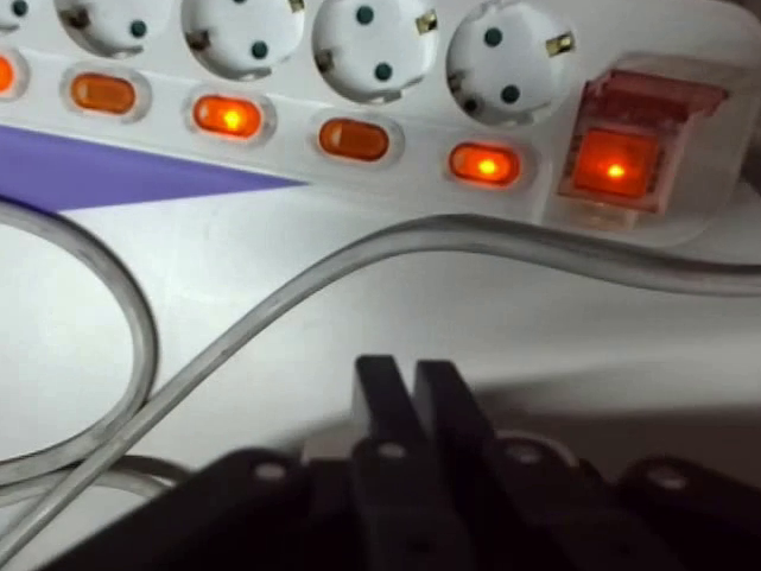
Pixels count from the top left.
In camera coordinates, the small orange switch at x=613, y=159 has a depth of 0.27 m.
